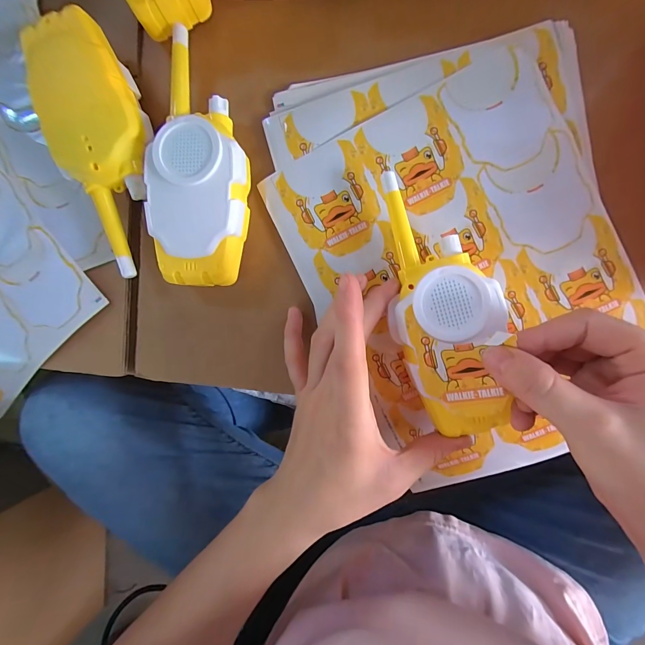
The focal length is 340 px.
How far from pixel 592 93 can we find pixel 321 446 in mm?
282

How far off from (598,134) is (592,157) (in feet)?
0.05

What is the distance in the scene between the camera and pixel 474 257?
22.6 centimetres

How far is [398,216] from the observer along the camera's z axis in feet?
0.69

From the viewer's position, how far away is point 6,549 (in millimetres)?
513

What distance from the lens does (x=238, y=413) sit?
42.5 cm

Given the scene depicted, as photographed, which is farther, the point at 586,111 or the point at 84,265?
the point at 84,265

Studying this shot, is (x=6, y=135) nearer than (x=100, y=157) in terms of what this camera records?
No

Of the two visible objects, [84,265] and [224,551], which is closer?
[224,551]

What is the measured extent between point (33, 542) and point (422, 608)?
2.125 feet

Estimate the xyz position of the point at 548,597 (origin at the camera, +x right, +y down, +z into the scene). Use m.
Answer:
(0.195, 0.237, 0.292)

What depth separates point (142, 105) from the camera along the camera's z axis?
245 mm

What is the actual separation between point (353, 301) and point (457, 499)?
0.32m

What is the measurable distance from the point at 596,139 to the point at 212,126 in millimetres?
249

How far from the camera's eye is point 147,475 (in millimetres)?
287

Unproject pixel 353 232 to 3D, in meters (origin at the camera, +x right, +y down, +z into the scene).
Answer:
(0.021, -0.063, 0.231)

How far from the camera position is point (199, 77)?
23.9cm

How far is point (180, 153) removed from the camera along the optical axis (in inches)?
8.28

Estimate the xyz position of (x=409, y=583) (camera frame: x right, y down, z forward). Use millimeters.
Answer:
(68, 203, 263)

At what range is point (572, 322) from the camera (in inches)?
6.52

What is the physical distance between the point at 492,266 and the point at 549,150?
0.08 metres
